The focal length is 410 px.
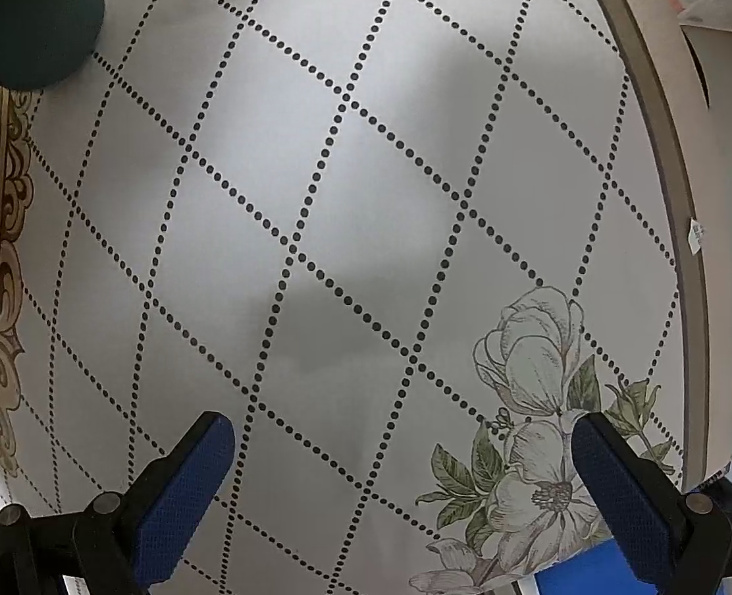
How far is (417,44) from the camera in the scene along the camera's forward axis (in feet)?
0.82

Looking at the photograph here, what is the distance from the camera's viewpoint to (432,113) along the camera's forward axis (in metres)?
0.26

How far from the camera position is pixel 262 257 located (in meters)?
0.27

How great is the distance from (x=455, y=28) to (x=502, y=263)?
0.18 m

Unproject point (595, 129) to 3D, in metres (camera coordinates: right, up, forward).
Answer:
(0.174, 0.131, 0.256)

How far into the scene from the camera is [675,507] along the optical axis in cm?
5.7

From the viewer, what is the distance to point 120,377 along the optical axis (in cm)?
28.5

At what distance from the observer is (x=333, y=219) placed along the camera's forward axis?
0.880 ft

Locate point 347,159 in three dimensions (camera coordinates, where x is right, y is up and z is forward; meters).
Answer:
(-0.013, 0.094, 0.263)

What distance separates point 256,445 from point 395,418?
0.11 metres

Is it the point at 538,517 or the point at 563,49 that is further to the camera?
the point at 538,517

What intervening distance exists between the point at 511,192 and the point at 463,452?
0.641 feet

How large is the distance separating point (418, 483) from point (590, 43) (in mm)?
386

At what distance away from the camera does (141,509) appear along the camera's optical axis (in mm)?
68

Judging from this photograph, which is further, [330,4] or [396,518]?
[396,518]

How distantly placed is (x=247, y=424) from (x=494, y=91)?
30.6 cm

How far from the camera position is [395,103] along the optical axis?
258mm

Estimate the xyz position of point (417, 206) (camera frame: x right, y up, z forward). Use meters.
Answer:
(0.034, 0.061, 0.266)

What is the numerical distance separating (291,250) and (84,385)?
22.8cm

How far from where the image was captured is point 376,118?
0.26 m
